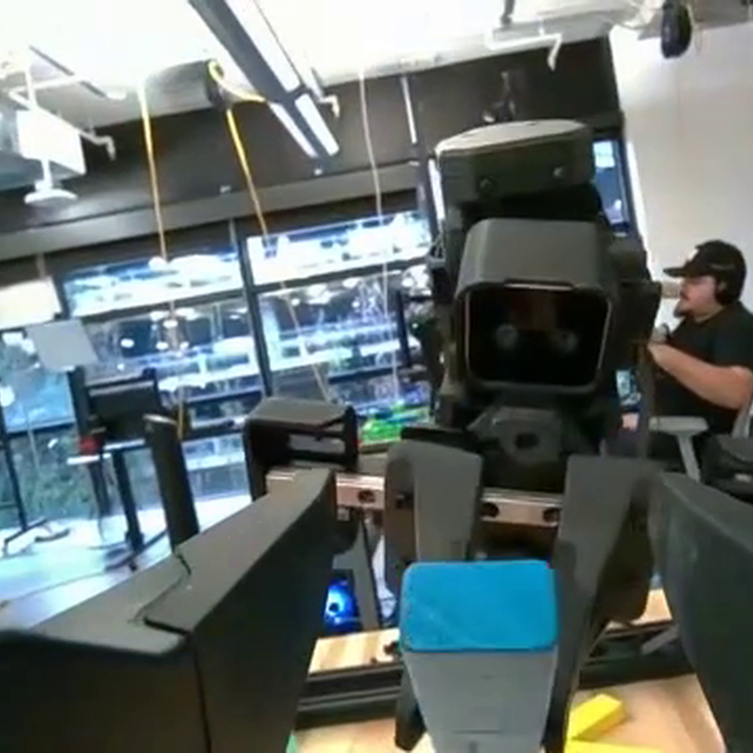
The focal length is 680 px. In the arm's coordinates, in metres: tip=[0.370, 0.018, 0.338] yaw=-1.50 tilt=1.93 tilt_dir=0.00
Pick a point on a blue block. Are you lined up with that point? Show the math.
Blue block: at (477, 605)
Spot straight below the gripper: (513, 583)
Gap right in the image ≈ -0.006 m
Gap up in the image ≈ -0.004 m
Image right, in the arm's axes = (cos(yaw), sin(yaw)) = (cos(-1.50), sin(-1.50)) = (0.071, -0.997)
Image up, in the arm's axes = (-sin(yaw), cos(yaw)) = (0.997, 0.071)
Move = gap right × image right + gap up × image up = -0.006 × (0.071, -0.997) + (-0.004) × (0.997, 0.071) = (-0.004, 0.006) m
New position = tip + move = (0.370, 0.018) + (-0.004, 0.006) = (0.366, 0.024) m
Length of the move = √((-0.004)² + 0.006²) = 0.007 m
Lined up (within 0.02 m)? 0.007 < 0.02, so yes
